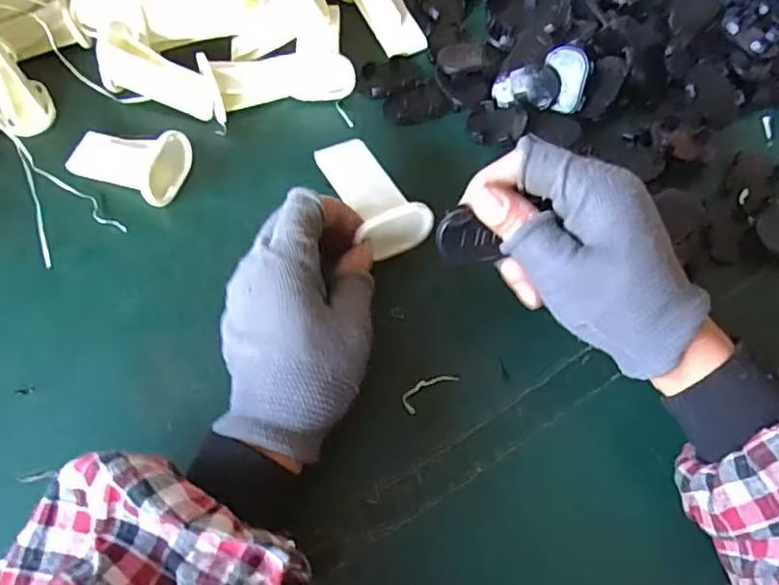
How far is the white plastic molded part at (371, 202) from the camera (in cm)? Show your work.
Edge pixels: (350, 139), (407, 250)
Actual size ≈ 7.3 cm
Size in pixels = sqrt((407 - 350)^2 + (250 - 139)^2) = 125 px
Focal length ≈ 590 px
Depth = focal length * actual size / size in pixels = 590 * 7.3 / 125 = 34.5 cm
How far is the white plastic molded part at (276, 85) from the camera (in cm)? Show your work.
Edge pixels: (201, 74), (355, 74)
Actual size ≈ 10.6 cm
Size in pixels = 355 - 201 = 154 px
Depth = focal length * actual size / size in pixels = 590 * 10.6 / 154 = 40.6 cm
